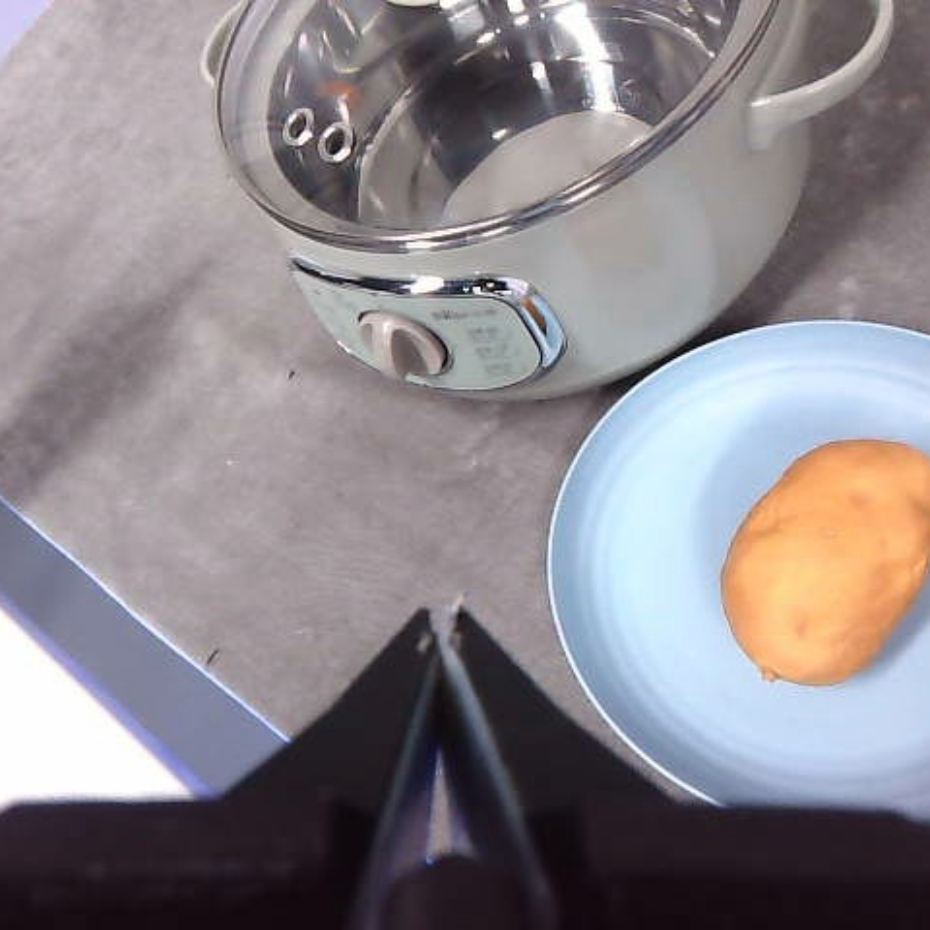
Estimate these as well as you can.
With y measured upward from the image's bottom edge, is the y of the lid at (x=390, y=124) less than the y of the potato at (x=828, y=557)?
No
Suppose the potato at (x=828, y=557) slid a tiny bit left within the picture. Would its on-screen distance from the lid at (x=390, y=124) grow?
No
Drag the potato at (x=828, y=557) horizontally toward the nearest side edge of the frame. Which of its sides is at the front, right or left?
Right
